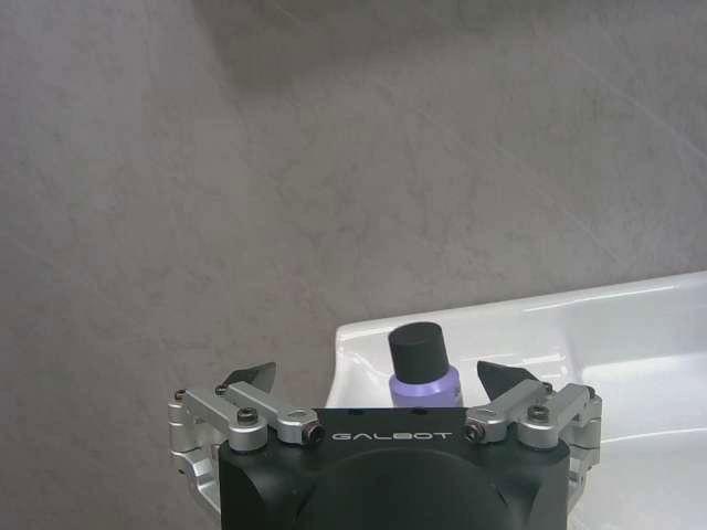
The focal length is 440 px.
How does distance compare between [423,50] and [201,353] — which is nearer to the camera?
[423,50]

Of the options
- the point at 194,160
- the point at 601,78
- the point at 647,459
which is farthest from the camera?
the point at 194,160

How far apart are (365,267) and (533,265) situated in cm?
15.9

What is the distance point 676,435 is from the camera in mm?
305

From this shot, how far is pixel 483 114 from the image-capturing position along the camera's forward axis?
37.7 cm

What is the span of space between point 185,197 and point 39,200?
17.0cm

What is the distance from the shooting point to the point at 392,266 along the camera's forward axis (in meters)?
0.427

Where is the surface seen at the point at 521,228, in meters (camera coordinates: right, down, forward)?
(0.153, -0.039, 0.399)

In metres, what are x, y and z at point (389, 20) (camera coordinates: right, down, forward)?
(0.029, -0.213, 0.367)

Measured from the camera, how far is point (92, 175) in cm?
44.5

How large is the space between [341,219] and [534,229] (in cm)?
17.9

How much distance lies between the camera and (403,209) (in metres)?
0.409

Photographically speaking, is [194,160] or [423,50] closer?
[423,50]

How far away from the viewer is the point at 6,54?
1.384 ft

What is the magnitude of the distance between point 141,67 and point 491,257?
37.7cm

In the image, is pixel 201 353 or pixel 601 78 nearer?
pixel 601 78

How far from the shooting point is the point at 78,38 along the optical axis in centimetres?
40.8

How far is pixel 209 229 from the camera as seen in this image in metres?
0.443

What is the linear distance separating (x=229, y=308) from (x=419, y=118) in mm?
273

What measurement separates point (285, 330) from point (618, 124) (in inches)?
14.40

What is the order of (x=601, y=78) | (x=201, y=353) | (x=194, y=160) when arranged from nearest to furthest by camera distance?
(x=601, y=78)
(x=194, y=160)
(x=201, y=353)

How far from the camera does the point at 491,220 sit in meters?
0.401

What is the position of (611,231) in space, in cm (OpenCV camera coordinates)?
(23.1, -3.5, 38.9)
